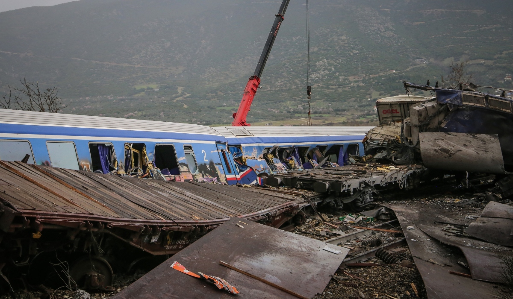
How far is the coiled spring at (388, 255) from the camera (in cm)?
686.7
